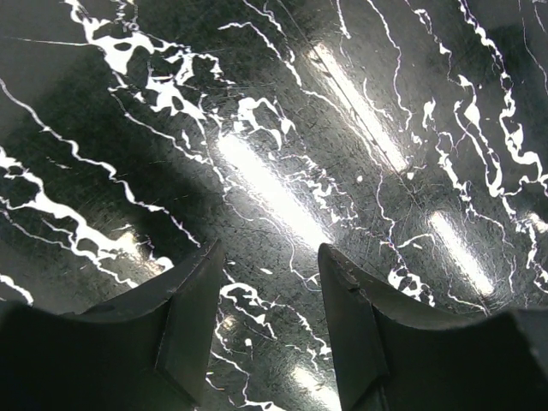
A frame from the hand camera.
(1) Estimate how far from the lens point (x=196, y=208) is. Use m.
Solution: 0.227 m
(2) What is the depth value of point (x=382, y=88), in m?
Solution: 0.254 m
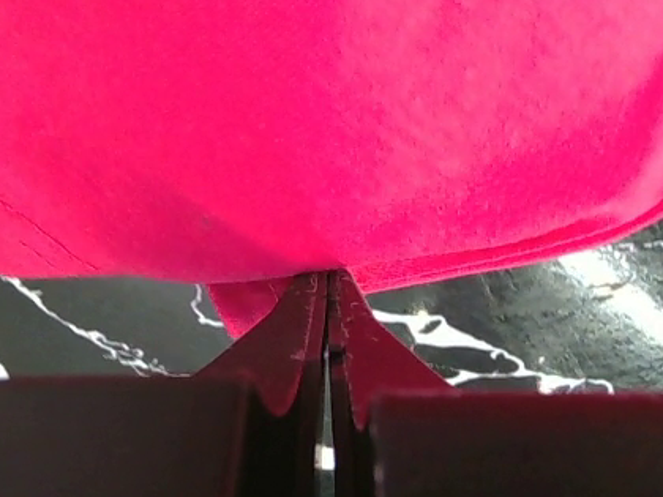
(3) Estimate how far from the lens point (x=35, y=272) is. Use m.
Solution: 0.146 m
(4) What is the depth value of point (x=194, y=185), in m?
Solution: 0.129 m
